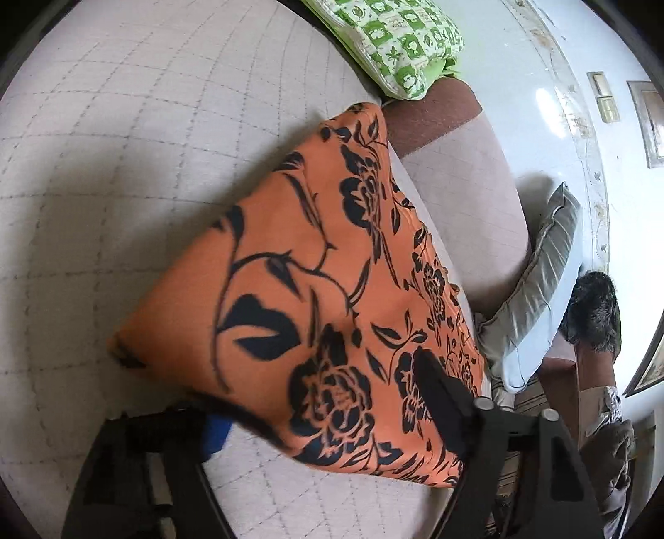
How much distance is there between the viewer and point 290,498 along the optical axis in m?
0.112

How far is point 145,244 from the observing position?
9.1cm

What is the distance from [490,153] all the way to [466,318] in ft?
1.217

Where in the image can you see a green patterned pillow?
[398, 37]

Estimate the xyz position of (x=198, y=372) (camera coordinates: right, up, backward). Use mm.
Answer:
(-39, -25, -64)

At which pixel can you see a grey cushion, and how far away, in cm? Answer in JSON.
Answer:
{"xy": [535, 273], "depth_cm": 47.8}

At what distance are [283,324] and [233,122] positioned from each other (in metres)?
0.145

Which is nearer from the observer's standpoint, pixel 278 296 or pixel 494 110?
pixel 278 296

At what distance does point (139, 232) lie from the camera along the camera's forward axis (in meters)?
0.089

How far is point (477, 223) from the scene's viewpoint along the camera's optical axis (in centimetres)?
47.4

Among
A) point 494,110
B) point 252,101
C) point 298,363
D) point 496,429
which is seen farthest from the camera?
point 494,110

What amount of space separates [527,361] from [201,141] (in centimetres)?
80.2

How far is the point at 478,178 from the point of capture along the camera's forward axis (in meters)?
0.423

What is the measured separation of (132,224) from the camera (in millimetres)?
87

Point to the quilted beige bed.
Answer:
(124,145)

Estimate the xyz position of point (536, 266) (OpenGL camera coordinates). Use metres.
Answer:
(0.513, 0.046, -0.483)

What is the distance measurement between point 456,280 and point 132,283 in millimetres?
572

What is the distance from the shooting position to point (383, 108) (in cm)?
40.6

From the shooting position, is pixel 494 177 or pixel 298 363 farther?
pixel 494 177

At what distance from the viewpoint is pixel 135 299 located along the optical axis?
0.274 ft
